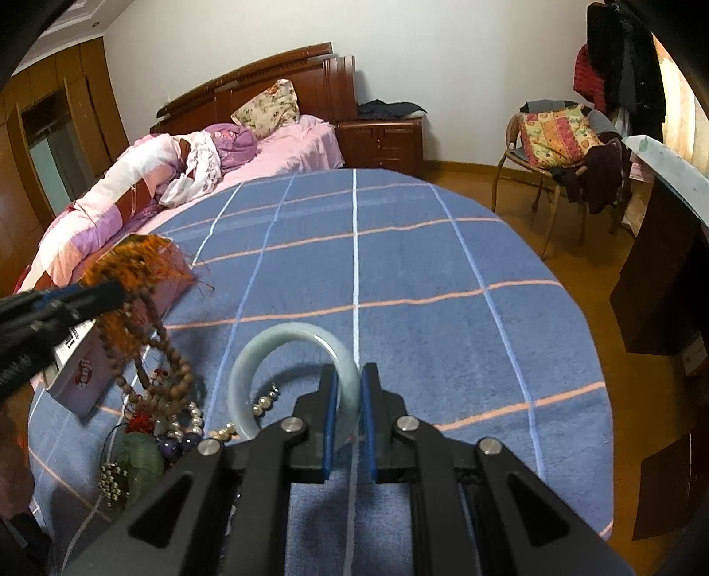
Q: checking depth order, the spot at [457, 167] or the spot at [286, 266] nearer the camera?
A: the spot at [286, 266]
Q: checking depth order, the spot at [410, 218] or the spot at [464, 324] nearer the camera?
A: the spot at [464, 324]
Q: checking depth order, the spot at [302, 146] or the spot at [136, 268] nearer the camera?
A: the spot at [136, 268]
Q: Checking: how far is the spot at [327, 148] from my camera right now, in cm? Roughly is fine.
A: 137cm
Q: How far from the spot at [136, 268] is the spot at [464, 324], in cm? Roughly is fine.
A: 21cm
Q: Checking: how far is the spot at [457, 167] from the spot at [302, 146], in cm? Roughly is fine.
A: 123cm
